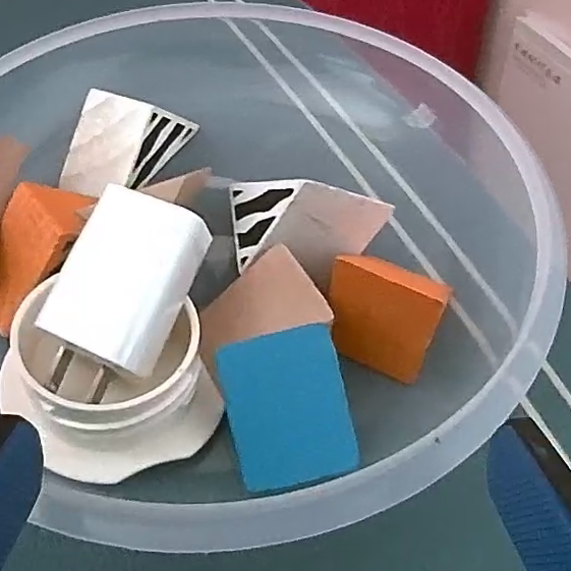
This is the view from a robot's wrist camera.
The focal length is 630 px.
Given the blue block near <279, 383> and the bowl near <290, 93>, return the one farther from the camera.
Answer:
bowl
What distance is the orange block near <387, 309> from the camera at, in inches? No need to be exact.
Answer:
6
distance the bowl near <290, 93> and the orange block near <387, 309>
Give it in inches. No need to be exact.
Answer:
6
